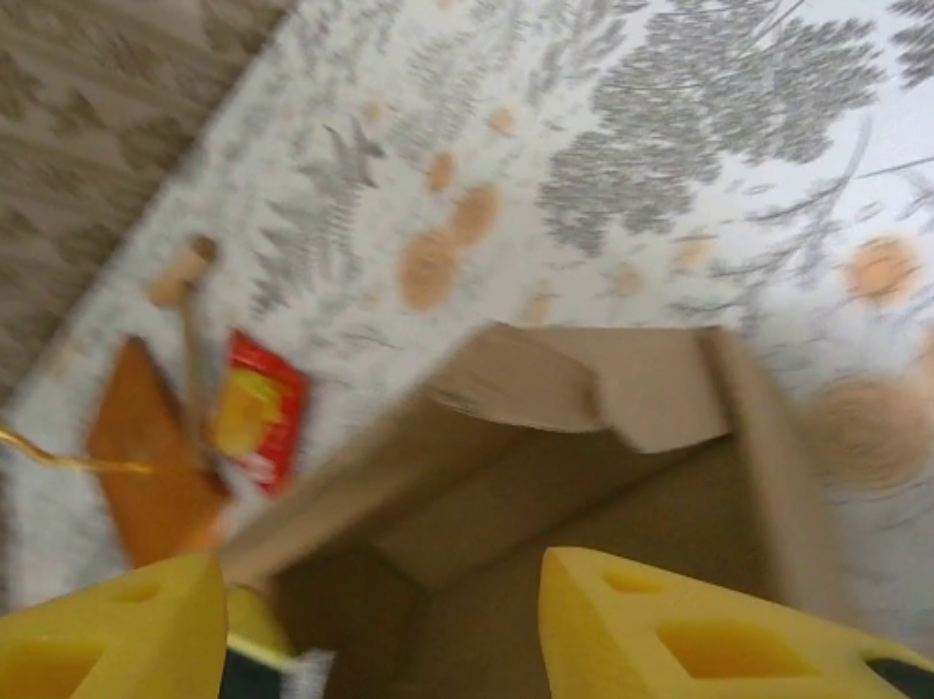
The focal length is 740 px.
**Moving forward 10 inches along where it's aimed, does the hand stay short of the box at [430, 478]?**
no

**Which way is the box at [430, 478], left or right of the gripper jaws? Tell me briefly.**
I'd say right.

